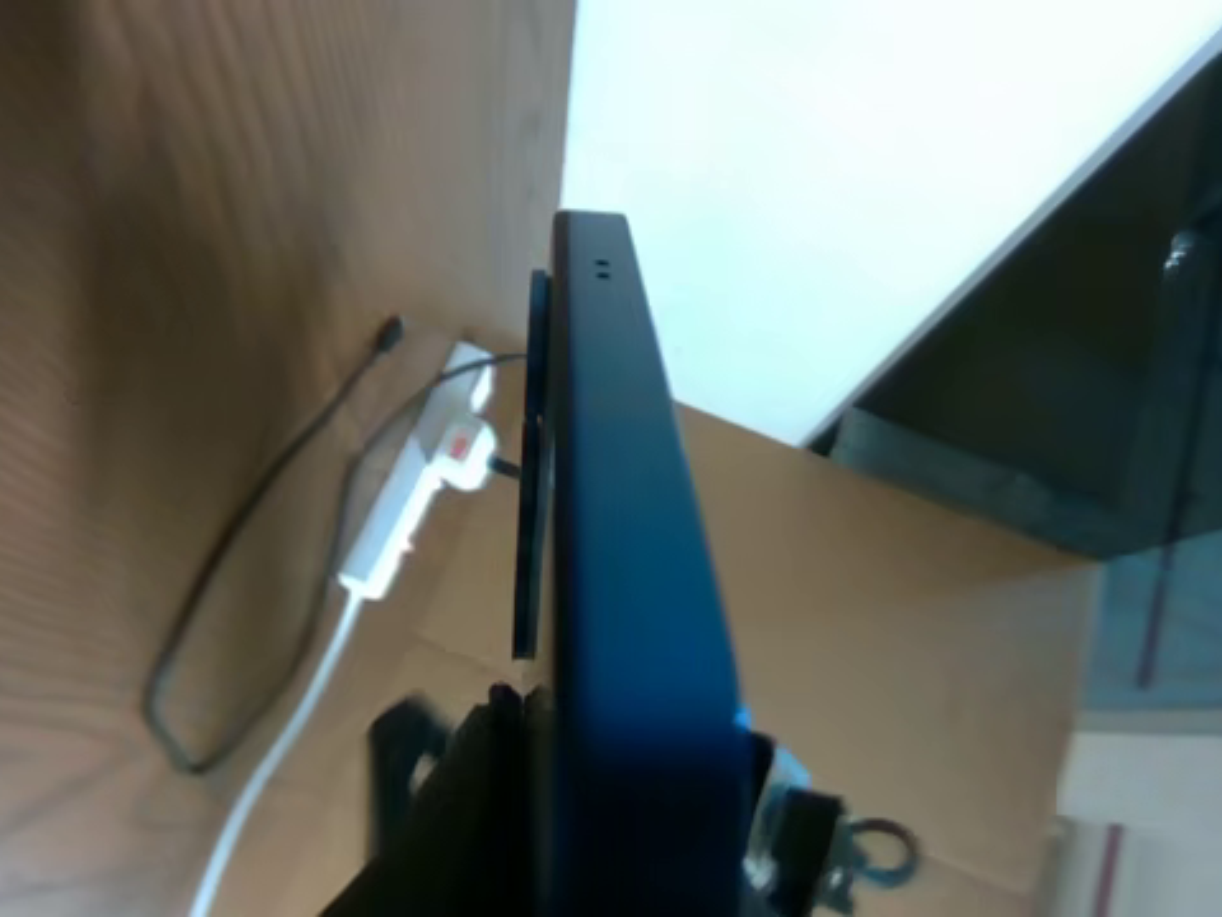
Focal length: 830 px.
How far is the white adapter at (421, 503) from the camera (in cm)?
64.0
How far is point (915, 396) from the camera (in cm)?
141.8
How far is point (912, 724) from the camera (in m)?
0.95
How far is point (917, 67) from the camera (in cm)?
51.6
